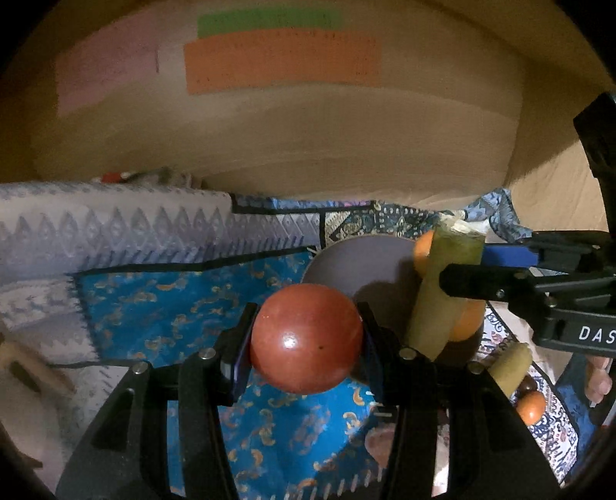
The real-world distance between the red tomato located at (306, 339) and the dark plate located at (358, 261) is approximately 20.0 centimetres.
The real-world distance between the point at (305, 167) and the point at (311, 446) is approximately 27.6 centimetres.
The real-world distance between the point at (213, 105) and the point at (349, 195) is approximately 19.7 centimetres.
The real-world distance between the point at (184, 77) and the point at (216, 64) is approximately 3.5 centimetres.
From where the picture was taken, the point at (338, 242) is about 27.9 centimetres away.
The depth of the dark plate located at (358, 261) is 26.9 centimetres.
